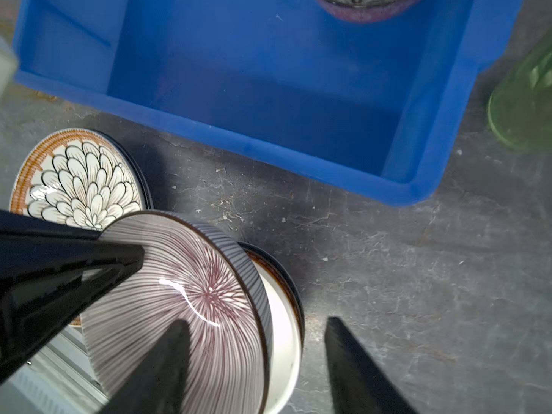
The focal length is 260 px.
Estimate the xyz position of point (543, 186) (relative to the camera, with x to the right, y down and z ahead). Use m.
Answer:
(0.205, -0.015, 0.212)

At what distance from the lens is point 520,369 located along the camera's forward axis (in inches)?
8.73

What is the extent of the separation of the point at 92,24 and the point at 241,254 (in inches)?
12.33

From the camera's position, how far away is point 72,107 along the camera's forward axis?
0.321m

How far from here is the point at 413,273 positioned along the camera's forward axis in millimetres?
236

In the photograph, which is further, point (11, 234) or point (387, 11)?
point (387, 11)

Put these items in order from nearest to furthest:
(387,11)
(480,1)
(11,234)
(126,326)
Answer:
(11,234), (480,1), (126,326), (387,11)

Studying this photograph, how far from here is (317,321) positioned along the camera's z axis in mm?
256

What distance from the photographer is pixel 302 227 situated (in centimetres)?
25.6

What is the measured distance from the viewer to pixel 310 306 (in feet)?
0.844

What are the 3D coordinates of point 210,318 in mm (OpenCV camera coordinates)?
(-42, 65, 162)

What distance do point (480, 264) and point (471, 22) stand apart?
173 mm

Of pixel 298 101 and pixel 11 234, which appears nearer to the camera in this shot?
pixel 11 234

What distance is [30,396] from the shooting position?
34.9 centimetres

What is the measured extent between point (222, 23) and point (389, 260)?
278 millimetres

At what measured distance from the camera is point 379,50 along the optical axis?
0.227 m

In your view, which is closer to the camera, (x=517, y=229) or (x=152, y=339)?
(x=152, y=339)

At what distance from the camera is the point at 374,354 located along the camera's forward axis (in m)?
0.246

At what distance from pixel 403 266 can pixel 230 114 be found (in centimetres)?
21.4

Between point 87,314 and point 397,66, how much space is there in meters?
0.287

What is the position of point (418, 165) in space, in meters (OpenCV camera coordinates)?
(0.075, -0.021, 0.142)

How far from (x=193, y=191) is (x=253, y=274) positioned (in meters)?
0.187

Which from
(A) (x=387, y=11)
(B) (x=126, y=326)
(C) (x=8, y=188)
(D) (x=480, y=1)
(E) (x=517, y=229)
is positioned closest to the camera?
(D) (x=480, y=1)
